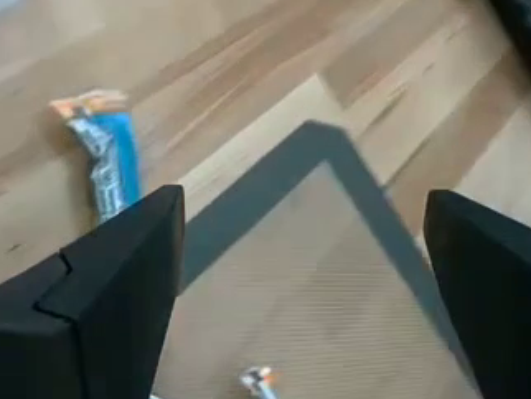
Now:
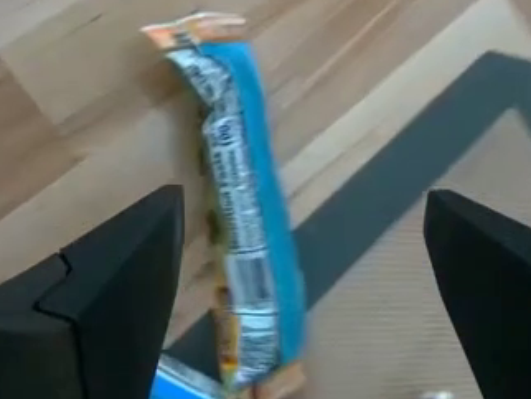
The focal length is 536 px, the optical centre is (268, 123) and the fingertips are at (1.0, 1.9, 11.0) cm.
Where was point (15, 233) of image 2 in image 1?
out of view
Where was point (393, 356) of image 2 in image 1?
[228, 342]
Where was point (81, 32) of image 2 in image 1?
[4, 102]
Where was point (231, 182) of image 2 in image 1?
[110, 211]
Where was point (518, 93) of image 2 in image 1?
[329, 150]
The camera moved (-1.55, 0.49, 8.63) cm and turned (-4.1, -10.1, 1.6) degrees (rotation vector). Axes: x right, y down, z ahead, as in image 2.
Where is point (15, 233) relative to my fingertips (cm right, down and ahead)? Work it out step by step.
In image 1: out of view, so can't triangulate
Depth ~ 16.3 cm
Right of the camera = (x - centre x) * depth / focal length = (15 - 268) * 16.3 / 536 = -7.7 cm
Down from the camera = (y - centre y) * depth / focal length = (233 - 123) * 16.3 / 536 = 3.3 cm
From the fingertips = (right, down, depth) - fingertips = (-7.7, 3.3, 16.3) - (1.0, 1.9, 11.0) = (-8.7, 1.4, 5.3) cm
Would closing now pinch that exact spot? no
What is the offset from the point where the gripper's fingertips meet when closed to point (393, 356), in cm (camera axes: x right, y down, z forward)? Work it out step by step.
In image 1: (228, 342)
Lens distortion: small
With the camera's turn undone = (228, 342) rotated by (4.1, 10.1, -1.6) degrees = (328, 299)
Parallax in x = 328 - 393 = -65 px
Pixels from centre = 328 - 268 = 60 px
Depth = (focal length * move right - pixels from centre * move ahead) / parallax = (536 * (-1.55) - 60 * 8.63) / (-65) = (-830.8 - 517.8) / (-65) = -1348.6 / (-65) = 20.7 cm
Right of the camera = (x - centre x) * depth / focal length = (393 - 268) * 20.7 / 536 = 4.8 cm
Down from the camera = (y - centre y) * depth / focal length = (356 - 123) * 20.7 / 536 = 9.0 cm
From the fingertips = (right, down, depth) - fingertips = (4.8, 9.0, 20.7) - (1.0, 1.9, 11.0) = (3.8, 7.1, 9.7) cm
Would closing now pinch that exact spot? no
